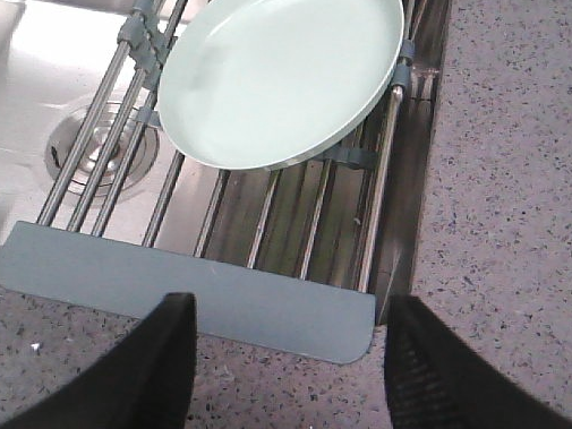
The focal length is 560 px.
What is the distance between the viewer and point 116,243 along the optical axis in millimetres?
295

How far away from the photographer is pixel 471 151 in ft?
1.00

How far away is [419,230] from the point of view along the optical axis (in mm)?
285

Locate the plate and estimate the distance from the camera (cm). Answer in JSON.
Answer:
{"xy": [281, 56], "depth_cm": 41.3}

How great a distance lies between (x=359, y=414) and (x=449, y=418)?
18.2cm

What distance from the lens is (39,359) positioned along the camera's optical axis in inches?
10.77

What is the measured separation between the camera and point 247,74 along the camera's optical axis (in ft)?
1.36

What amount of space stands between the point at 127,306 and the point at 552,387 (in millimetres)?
203

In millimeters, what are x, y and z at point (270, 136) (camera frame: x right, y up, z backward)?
(-10, 54, -378)

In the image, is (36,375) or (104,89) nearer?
(36,375)

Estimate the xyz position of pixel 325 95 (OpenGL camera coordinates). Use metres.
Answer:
(0.028, 0.083, -0.382)

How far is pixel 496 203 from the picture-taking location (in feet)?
0.95

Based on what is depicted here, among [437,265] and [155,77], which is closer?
[437,265]

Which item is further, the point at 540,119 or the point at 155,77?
the point at 155,77

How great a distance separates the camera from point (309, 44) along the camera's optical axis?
41.0 cm

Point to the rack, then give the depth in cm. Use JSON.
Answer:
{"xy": [228, 301], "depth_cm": 27.6}

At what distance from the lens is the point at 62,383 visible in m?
0.27

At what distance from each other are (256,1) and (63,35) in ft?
0.92

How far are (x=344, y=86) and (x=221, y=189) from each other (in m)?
0.11
